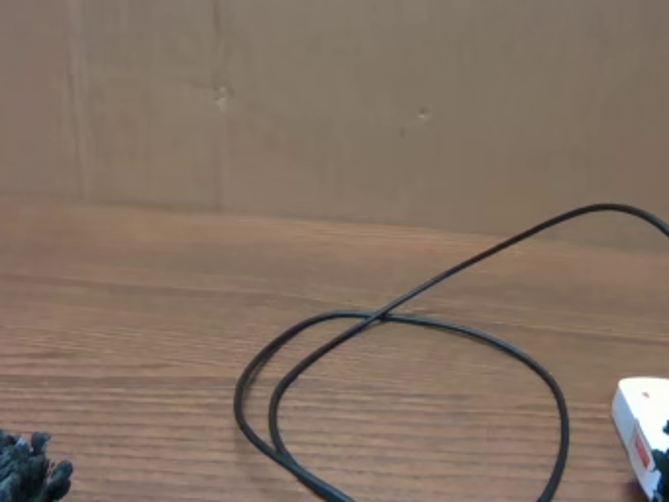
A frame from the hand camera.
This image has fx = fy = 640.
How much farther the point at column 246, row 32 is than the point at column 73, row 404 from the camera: 19.3 cm.
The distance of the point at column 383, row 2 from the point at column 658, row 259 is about 35.1 cm.
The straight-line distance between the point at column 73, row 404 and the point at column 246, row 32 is 35.7 cm.
